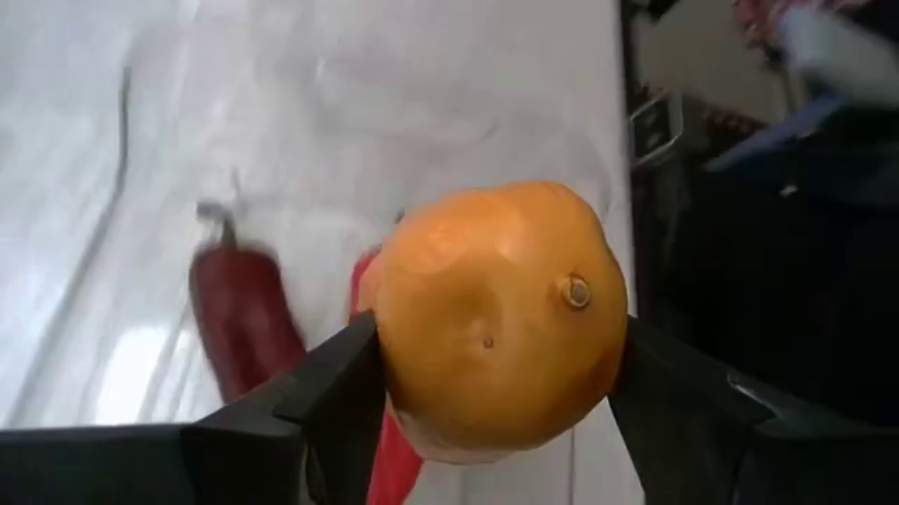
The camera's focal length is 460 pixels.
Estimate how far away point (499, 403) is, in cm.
8.1
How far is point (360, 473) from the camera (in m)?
0.08
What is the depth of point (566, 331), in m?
0.08
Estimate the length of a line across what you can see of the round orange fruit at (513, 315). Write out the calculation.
True size: about 4.9 cm
Edge pixels: (382, 351), (625, 286)
Size in the image = sqrt((625 - 382)^2 + (351 - 286)^2) = 252 px
